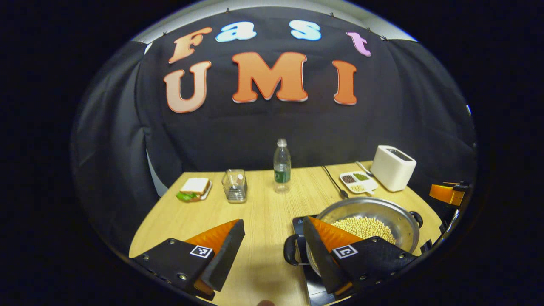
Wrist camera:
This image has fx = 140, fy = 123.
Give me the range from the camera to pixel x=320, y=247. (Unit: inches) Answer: Roughly 2.9 in from the viewpoint.
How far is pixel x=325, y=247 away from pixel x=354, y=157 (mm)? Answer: Estimated: 845 mm.
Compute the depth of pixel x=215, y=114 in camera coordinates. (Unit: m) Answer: 0.667 m.
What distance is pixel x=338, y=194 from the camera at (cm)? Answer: I'd estimate 44.4 cm.
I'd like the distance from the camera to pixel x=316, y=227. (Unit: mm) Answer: 109 mm or so.
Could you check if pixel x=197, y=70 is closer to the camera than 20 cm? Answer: no
